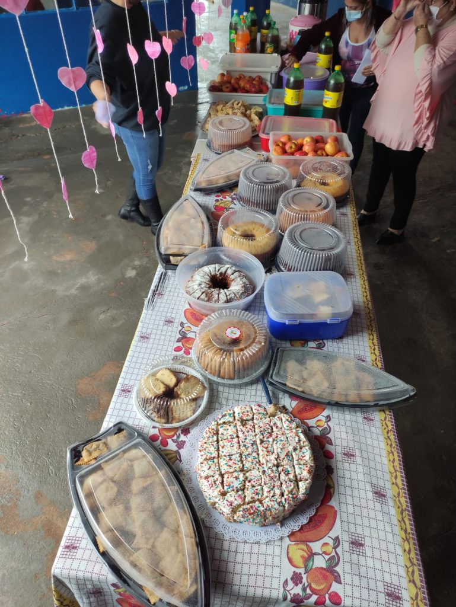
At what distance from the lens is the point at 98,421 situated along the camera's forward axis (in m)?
2.37

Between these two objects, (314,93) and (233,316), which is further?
(314,93)

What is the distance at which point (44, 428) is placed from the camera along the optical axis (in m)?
2.34

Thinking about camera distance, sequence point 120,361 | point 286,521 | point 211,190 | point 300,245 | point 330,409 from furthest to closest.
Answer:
1. point 120,361
2. point 211,190
3. point 300,245
4. point 330,409
5. point 286,521

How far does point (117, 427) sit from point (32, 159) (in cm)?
429

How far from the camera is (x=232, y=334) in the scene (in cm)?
138

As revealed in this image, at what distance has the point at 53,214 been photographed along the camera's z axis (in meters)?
3.81

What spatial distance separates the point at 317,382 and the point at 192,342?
0.47 metres

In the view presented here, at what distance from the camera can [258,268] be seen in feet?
5.53

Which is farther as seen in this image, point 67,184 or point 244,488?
point 67,184

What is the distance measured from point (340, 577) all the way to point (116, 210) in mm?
3554

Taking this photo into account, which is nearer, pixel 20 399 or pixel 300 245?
pixel 300 245

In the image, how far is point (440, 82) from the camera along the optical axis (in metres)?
2.20

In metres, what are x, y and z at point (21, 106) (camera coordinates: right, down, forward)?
(-2.70, -2.56, 5.25)

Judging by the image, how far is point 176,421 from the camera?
1235 mm

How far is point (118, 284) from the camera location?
3188mm

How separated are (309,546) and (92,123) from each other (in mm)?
5516

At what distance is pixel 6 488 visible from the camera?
2107 millimetres

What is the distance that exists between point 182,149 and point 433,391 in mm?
3757

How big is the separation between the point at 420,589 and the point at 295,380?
61 cm

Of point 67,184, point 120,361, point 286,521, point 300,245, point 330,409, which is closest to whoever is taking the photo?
point 286,521

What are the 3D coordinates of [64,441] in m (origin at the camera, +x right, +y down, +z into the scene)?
(-0.93, 0.78, 2.29)

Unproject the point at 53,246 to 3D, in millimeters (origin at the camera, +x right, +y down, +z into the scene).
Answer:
(-1512, -491, 3492)
